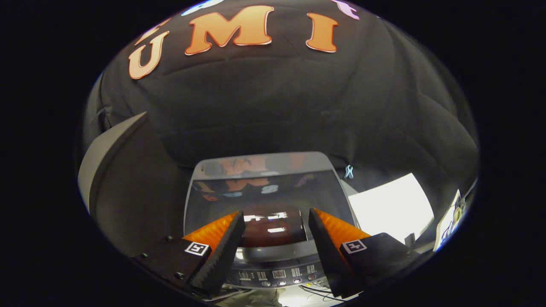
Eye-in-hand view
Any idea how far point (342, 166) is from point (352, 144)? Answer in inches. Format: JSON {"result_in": 9.7}
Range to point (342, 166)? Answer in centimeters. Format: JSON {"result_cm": 105.4}
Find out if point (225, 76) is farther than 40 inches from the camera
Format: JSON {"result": false}
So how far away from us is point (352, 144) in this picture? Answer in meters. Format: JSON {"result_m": 0.888}
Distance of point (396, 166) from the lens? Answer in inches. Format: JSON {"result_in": 31.6}
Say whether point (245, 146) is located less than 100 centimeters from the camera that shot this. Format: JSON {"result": true}
